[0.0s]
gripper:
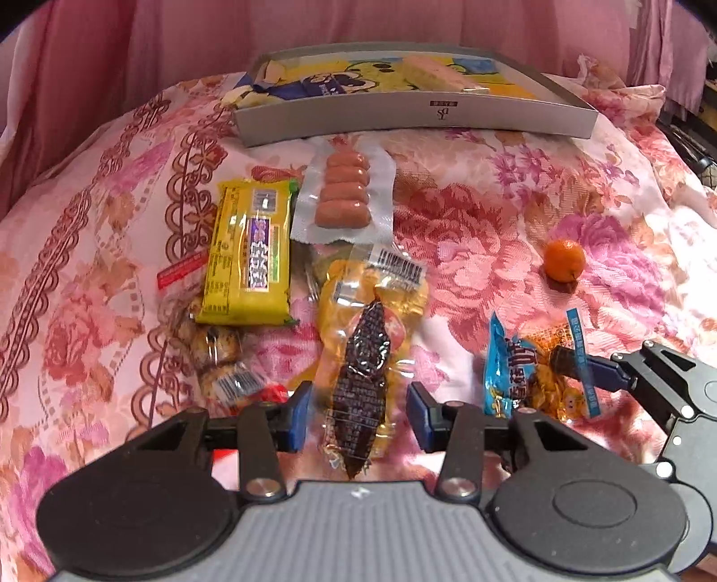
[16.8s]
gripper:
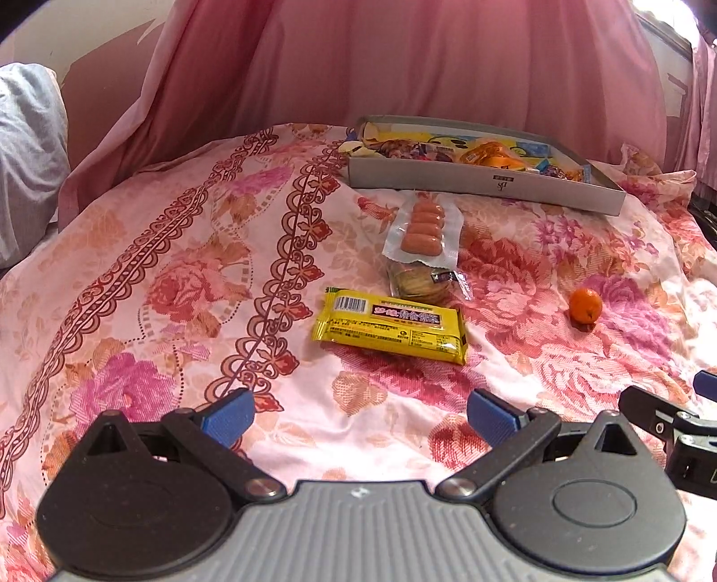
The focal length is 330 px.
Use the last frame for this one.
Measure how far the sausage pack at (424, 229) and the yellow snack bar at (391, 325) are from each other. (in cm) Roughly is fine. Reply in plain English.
About 11 centimeters apart.
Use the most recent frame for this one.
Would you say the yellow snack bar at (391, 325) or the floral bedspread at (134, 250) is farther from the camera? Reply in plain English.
The floral bedspread.
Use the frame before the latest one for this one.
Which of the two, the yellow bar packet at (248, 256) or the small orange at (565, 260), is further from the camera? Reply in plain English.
The small orange is further.
